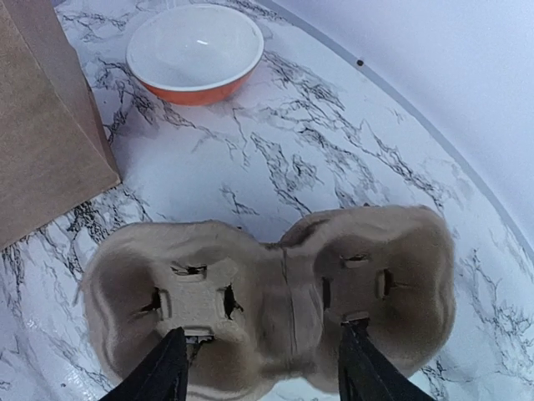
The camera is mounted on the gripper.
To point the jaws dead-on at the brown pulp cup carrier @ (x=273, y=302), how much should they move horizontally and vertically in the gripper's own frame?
6 mm right / 27 mm down
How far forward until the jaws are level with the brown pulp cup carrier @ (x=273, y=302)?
47 mm
